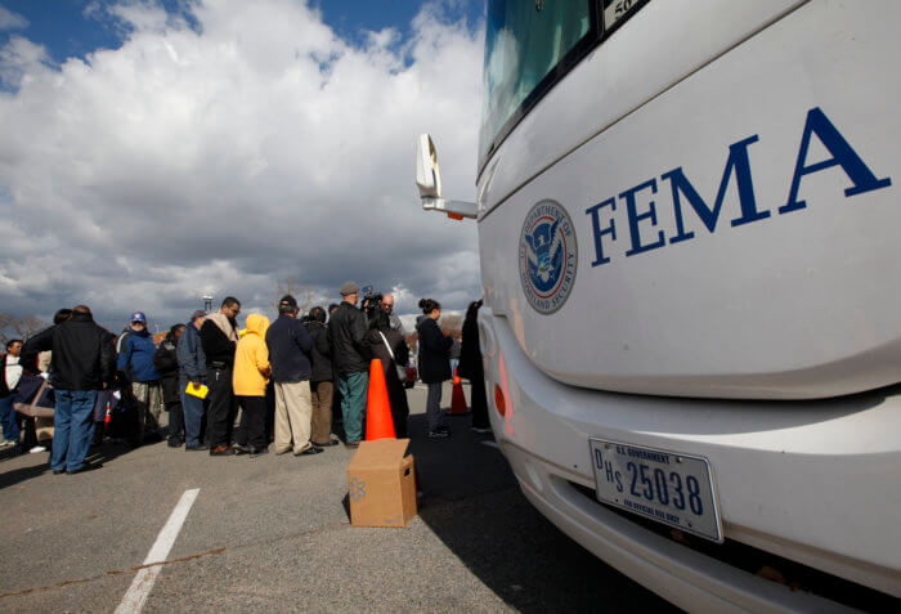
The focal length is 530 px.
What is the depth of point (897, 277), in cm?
164.2
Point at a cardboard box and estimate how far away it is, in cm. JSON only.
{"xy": [381, 484], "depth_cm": 361.4}
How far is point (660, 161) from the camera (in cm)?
201.0
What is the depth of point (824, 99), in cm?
171.5
